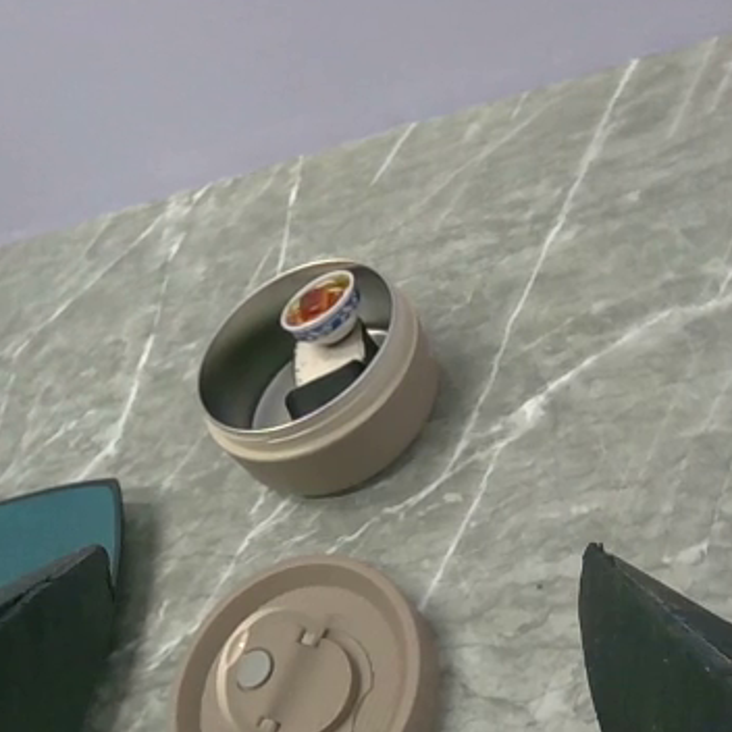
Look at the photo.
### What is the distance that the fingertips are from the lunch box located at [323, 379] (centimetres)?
about 24.6 cm

